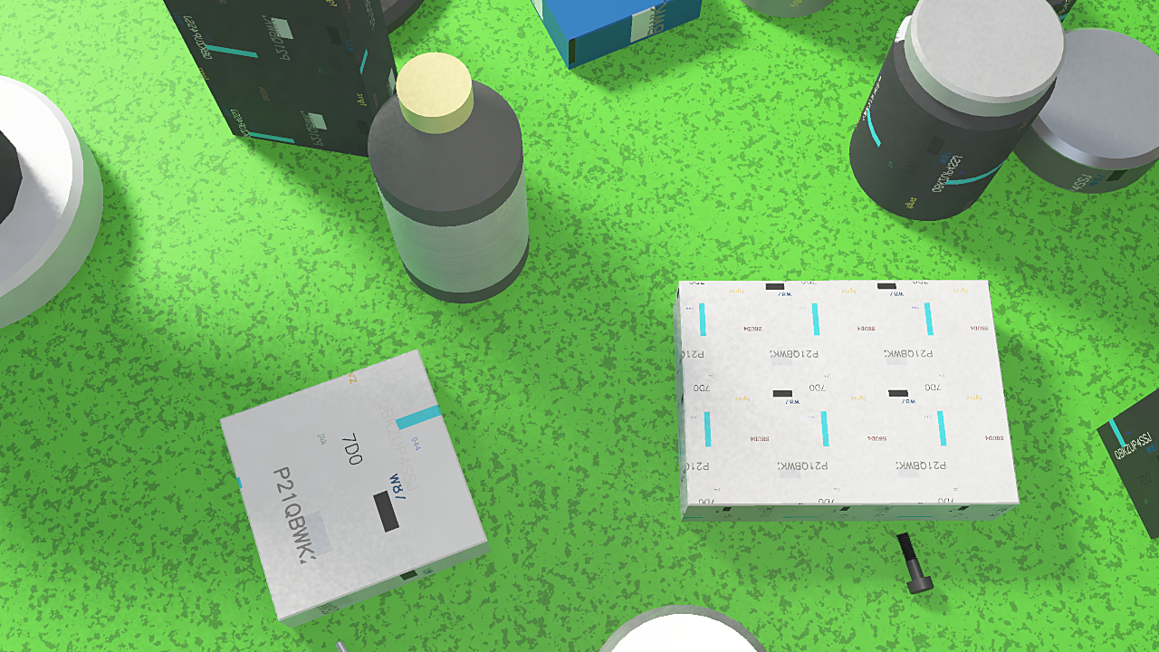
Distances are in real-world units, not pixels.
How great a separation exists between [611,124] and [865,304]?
6.77 inches

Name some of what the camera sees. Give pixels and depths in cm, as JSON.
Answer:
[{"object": "jar", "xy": [954, 102], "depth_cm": 51.8}]

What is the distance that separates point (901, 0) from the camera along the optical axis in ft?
2.19

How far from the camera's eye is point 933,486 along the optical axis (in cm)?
53.0

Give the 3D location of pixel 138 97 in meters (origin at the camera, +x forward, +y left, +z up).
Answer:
(0.641, 0.239, 0.124)

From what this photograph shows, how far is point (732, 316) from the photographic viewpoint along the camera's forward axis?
1.833ft

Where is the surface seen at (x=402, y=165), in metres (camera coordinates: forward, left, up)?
(0.495, 0.074, 0.067)

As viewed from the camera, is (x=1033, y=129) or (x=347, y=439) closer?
(x=347, y=439)

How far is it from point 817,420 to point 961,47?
177mm

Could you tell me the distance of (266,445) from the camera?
0.54 metres

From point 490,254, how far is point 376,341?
0.270ft

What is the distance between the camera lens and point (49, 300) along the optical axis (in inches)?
23.37

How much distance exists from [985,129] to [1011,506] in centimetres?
17.0

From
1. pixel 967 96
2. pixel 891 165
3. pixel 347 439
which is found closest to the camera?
pixel 967 96

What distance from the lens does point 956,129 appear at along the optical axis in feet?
1.74

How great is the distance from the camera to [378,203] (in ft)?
2.03

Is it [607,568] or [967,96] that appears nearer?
[967,96]

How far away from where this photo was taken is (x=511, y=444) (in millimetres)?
574
